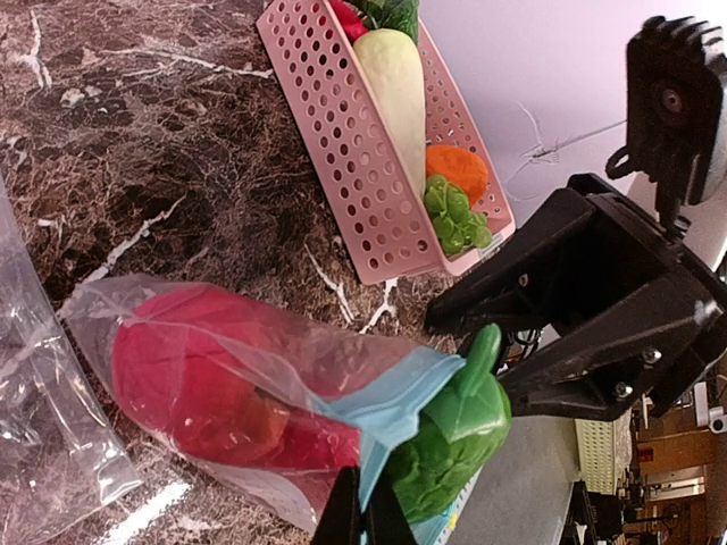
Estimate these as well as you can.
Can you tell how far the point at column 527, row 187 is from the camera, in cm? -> About 70.2 cm.
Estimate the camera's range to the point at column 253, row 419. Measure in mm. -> It's 103 mm away.
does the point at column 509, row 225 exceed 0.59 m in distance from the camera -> No.
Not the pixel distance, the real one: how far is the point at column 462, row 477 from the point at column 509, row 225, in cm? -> That's roughly 35.5 cm.
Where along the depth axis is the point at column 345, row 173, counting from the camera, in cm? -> The point at column 345, row 173 sits about 29.0 cm away.
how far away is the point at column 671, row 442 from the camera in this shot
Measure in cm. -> Looks like 313.9 cm.
